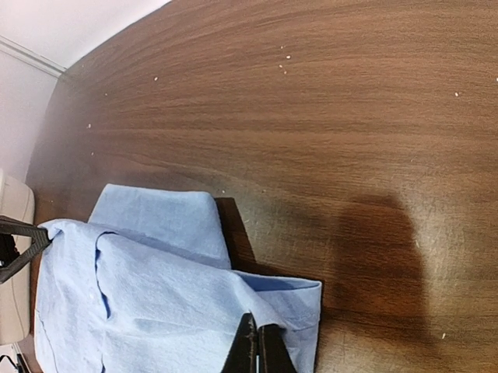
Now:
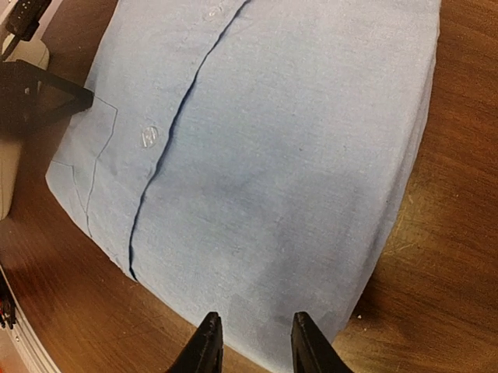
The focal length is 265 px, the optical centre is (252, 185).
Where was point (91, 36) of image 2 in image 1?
[58, 192]
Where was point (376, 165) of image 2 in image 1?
out of view
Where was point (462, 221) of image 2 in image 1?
out of view
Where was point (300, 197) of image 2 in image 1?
out of view
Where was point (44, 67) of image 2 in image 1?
[32, 210]
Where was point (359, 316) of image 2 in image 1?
out of view
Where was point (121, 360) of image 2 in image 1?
out of view
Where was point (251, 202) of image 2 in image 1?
out of view
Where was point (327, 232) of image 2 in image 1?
out of view
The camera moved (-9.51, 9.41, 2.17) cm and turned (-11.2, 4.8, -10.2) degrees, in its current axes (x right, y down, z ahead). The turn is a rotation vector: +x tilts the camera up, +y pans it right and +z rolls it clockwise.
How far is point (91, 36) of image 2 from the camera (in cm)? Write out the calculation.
Match in image 1: (58, 192)
Lens distortion: too large to triangulate
Depth by eye ~ 26.2 cm
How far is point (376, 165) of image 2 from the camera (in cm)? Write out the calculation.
Match in image 1: out of view, so can't triangulate
Depth by eye ~ 10.4 cm
